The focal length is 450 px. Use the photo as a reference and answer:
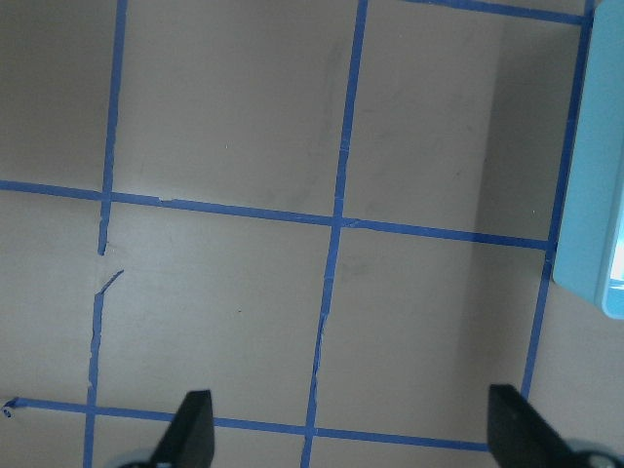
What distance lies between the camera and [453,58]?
1.554ft

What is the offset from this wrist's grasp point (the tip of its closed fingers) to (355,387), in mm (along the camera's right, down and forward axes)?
(35, 116, 352)

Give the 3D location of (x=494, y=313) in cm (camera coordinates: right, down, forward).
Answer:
(20.2, 8.9, 50.6)

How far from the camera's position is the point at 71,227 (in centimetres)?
48.3

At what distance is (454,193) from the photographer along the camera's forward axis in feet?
1.607

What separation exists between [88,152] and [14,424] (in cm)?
31.9

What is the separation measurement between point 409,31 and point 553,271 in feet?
0.993

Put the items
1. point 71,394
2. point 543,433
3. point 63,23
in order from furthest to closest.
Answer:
1. point 71,394
2. point 63,23
3. point 543,433

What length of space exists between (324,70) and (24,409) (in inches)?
19.63

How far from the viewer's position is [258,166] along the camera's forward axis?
481 mm

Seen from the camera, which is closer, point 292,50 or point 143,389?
point 292,50

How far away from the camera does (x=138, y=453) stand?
515mm

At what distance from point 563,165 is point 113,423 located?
573 millimetres

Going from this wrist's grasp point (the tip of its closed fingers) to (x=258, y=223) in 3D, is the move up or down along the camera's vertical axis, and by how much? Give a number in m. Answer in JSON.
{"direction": "up", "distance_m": 0.069}

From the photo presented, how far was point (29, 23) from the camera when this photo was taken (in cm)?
45.9

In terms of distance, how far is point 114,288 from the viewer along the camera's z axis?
49.2 centimetres

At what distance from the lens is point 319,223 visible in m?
0.490

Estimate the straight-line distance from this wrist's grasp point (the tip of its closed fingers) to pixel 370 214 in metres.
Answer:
0.343

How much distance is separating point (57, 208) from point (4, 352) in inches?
6.82

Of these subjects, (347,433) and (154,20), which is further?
(347,433)

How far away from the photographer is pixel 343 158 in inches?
19.00

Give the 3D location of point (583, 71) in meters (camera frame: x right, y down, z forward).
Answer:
(0.286, -0.172, 0.479)

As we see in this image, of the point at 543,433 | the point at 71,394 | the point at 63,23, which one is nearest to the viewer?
the point at 543,433

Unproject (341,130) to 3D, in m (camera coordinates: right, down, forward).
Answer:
(0.029, -0.110, 0.479)

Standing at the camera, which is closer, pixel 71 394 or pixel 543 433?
pixel 543 433

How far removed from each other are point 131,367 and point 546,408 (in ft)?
1.554

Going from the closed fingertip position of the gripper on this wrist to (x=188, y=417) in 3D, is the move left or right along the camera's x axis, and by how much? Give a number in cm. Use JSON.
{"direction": "left", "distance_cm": 4.7}
